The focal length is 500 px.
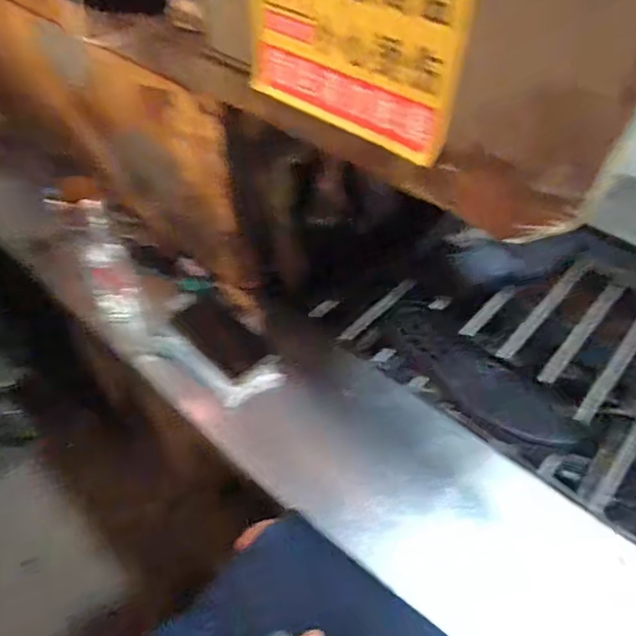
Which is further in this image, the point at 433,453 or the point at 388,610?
the point at 433,453

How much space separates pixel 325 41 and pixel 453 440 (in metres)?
0.474

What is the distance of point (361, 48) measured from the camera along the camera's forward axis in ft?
1.283

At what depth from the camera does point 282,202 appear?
0.728 meters

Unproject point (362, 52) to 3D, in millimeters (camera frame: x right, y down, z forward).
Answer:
(35, -207, 392)

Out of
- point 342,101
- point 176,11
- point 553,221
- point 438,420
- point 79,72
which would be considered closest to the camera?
point 553,221

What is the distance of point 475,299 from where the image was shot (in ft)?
2.640

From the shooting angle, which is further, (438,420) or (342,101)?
(438,420)

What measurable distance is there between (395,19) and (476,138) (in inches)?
4.02

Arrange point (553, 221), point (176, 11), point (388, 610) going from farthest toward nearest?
point (176, 11)
point (388, 610)
point (553, 221)

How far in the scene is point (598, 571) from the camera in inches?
20.77

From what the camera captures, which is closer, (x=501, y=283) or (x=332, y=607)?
(x=332, y=607)

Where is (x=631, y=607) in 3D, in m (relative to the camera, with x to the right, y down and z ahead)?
(0.313, 0.289, 0.504)

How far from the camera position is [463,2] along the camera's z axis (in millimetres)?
321

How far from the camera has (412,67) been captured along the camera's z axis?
372 mm

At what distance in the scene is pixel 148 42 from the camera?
581 mm

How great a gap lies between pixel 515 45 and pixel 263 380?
46.5 centimetres

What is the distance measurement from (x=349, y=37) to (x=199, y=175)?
0.317 metres

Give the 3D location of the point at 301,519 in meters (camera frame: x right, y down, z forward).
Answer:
(-0.017, 0.213, 0.533)

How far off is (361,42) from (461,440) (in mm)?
467

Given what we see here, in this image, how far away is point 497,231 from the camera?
0.396 metres

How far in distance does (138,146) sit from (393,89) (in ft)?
1.614

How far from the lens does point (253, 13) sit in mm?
440
